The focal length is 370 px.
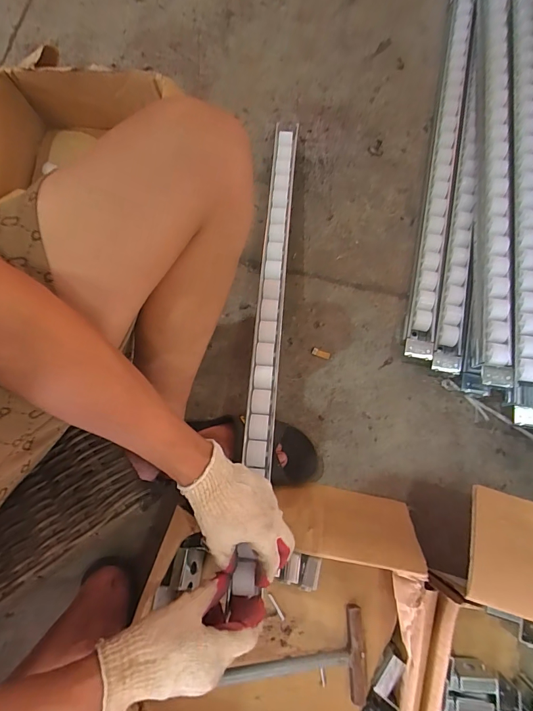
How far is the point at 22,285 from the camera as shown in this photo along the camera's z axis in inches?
10.63

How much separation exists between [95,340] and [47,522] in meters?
0.238

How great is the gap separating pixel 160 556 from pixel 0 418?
0.835ft

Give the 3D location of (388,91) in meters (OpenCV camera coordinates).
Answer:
(0.263, -0.571, 0.806)

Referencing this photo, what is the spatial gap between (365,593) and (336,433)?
0.743 ft

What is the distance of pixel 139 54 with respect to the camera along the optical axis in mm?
900

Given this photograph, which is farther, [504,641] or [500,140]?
[500,140]

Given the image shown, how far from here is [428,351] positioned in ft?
2.016

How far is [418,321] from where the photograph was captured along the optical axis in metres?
0.636

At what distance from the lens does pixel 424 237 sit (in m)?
0.679

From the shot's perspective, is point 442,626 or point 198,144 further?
point 442,626

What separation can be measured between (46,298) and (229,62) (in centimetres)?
86.2

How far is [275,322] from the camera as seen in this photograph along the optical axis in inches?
22.39

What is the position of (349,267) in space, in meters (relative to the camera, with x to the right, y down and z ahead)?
(0.155, -0.165, 0.693)

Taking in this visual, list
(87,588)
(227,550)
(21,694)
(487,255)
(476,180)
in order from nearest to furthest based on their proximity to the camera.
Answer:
(21,694), (227,550), (87,588), (487,255), (476,180)

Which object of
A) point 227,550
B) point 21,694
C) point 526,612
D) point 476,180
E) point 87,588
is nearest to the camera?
point 21,694

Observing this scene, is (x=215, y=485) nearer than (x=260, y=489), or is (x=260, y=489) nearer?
(x=215, y=485)

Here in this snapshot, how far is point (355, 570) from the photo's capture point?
1.720 ft

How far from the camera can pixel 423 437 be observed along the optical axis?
0.624 metres

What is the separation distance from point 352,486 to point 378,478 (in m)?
0.046

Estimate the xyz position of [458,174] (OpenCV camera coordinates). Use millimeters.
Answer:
(362, -342, 702)

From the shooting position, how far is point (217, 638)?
358mm

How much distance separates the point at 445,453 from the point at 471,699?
0.322m
